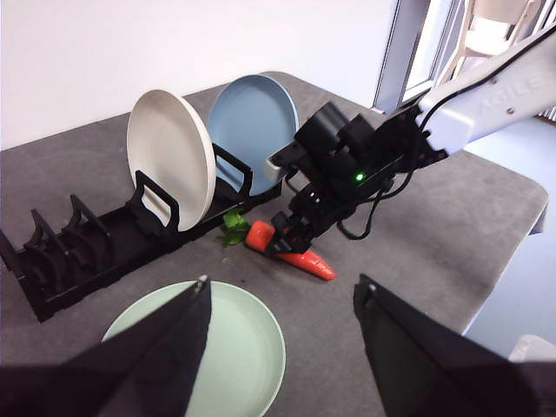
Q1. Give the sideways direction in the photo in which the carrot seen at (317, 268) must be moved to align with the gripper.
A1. Left.

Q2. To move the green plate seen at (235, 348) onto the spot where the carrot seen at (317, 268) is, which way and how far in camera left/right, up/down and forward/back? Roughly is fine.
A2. Right 0.10 metres, up 0.08 metres, forward 0.08 metres.

